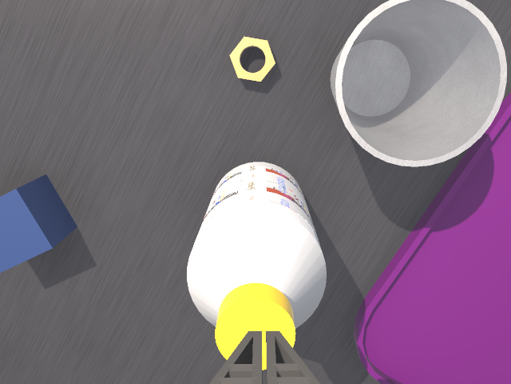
estimated depth of the point at [308, 268]	21.4 centimetres
camera range to the tray at pixel [501, 254]	34.8 centimetres
point-to-point distance the tray at pixel [501, 254]–the nut at pixel [238, 53]	23.5 centimetres
the bottle at pixel [256, 257] depth	20.2 centimetres
the cup at pixel [420, 80] distance to camera	30.3 centimetres
